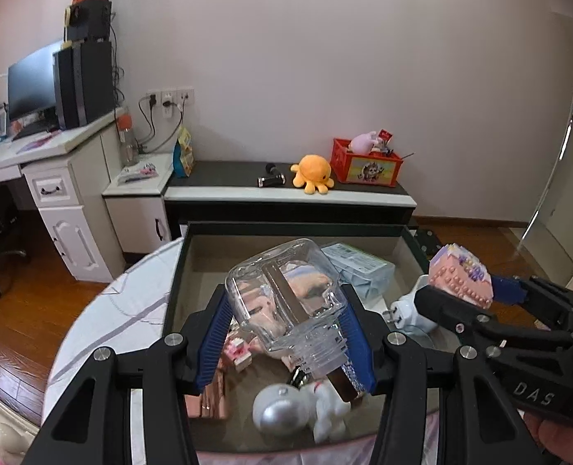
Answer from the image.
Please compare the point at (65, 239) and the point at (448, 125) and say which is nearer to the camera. point at (65, 239)
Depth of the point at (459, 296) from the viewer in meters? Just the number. 0.12
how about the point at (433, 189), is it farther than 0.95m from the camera yes
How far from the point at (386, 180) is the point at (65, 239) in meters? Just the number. 1.60
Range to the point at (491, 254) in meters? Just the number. 1.58
